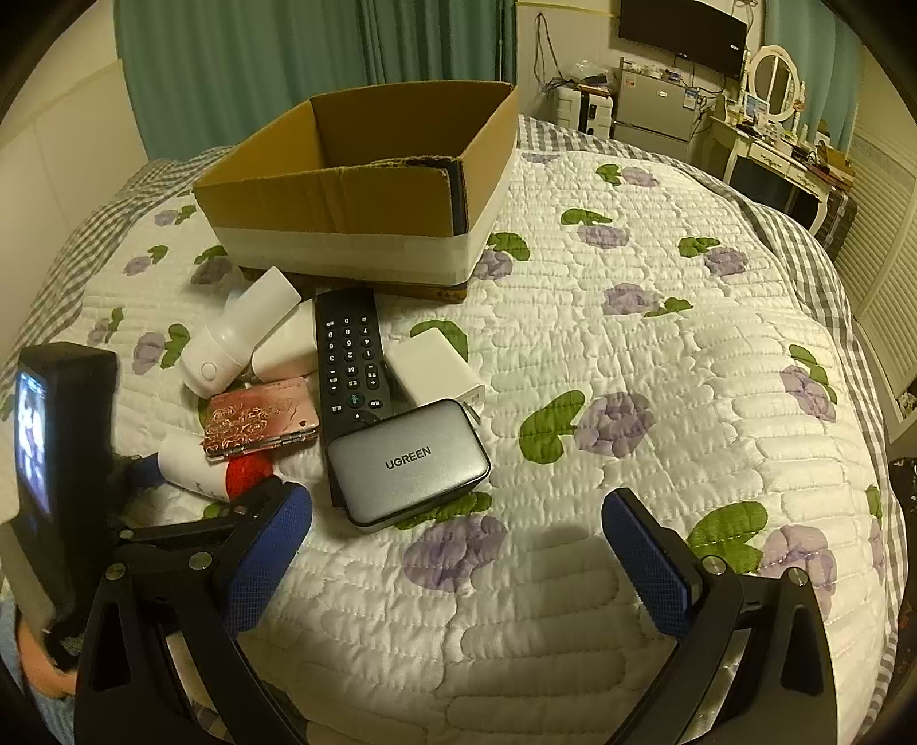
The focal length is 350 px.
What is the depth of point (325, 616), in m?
0.124
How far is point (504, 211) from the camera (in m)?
0.303
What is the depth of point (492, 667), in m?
0.093
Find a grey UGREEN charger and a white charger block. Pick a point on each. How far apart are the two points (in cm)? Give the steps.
Grey UGREEN charger: at (399, 466), depth ≈ 14.5 cm
White charger block: at (424, 363), depth ≈ 20.3 cm
Difference across the image ≈ 4.7 cm
Depth difference = 20.3 − 14.5 = 5.8 cm
Distance = √(difference across the image² + depth difference²) = √(4.7² + 5.8²) = 7.5 cm
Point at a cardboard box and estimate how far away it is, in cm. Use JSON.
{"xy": [387, 184], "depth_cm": 16.1}
